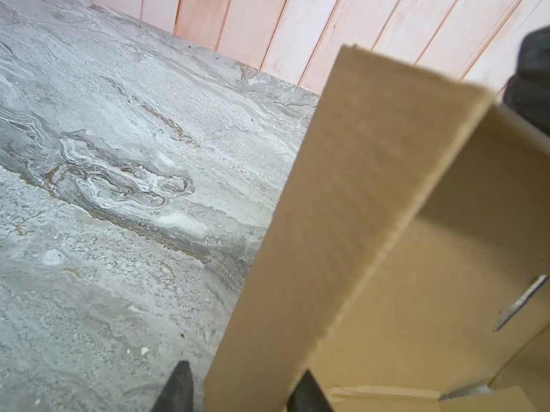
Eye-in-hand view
1. how much the gripper must go left-right, up-down and front-back for touching the box at (416, 156)?
Right by 3.1 centimeters, up by 6.9 centimeters and back by 1.1 centimeters.
